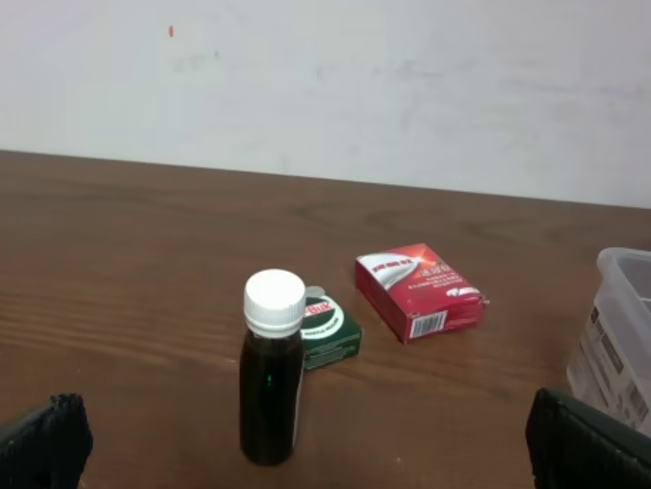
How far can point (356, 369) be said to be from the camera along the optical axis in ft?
1.087

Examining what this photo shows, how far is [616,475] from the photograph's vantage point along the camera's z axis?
0.071 meters

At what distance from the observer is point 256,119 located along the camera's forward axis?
57.6cm

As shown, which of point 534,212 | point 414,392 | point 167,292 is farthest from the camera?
point 534,212

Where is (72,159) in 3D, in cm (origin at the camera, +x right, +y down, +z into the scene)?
(-34.1, -11.4, 60.1)

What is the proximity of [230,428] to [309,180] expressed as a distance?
15.22 inches

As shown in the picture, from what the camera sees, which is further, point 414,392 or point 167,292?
point 167,292

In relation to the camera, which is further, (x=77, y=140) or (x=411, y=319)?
(x=77, y=140)

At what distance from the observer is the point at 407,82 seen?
21.57 inches

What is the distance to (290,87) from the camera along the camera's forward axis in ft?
1.820

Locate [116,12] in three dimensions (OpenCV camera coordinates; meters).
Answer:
(-0.239, -0.265, 0.514)

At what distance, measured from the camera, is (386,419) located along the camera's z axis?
29.7 cm

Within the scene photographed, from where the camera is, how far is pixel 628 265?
29.9cm

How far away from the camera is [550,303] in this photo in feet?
1.398

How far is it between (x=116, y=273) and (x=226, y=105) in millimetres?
267

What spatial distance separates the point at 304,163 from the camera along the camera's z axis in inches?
23.82

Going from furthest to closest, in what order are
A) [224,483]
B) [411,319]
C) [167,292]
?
1. [167,292]
2. [411,319]
3. [224,483]

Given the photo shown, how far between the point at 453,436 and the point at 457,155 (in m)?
0.389

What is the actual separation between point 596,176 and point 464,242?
9.07 inches

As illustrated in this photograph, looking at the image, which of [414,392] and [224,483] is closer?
[224,483]

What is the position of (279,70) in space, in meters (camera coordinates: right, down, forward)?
(-0.055, -0.204, 0.544)

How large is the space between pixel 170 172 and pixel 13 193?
7.13 inches

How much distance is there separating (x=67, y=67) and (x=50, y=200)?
0.174 m
